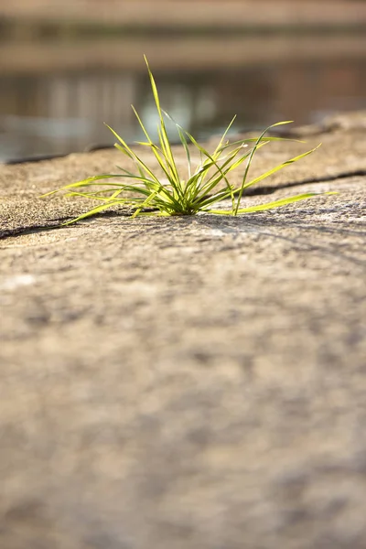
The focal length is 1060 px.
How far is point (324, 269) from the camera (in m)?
0.55
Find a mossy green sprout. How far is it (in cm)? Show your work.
Pixel: (173, 184)
Endpoints: (44, 195), (316, 148)
Size in pixels = √((316 − 44)² + (195 − 148)²) = 276 px
True size ≈ 18.0 cm
Depth = focal length × true size / size in pixels = 1060 × 18.0 / 276 = 69.1 cm
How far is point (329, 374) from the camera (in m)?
0.47
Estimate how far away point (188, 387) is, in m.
0.47
